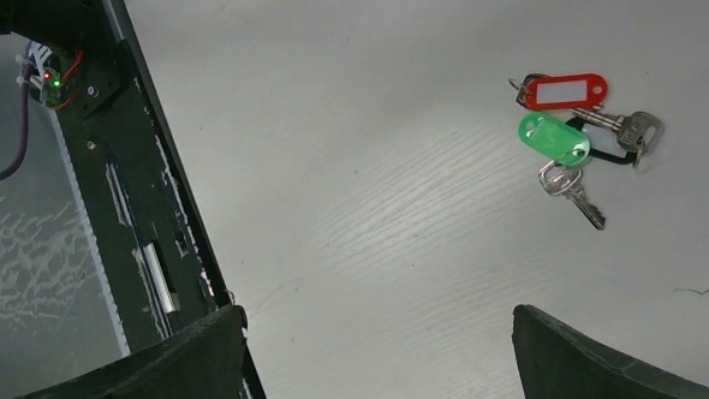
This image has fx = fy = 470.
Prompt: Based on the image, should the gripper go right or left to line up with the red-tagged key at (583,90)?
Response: right

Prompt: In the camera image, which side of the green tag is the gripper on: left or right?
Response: left

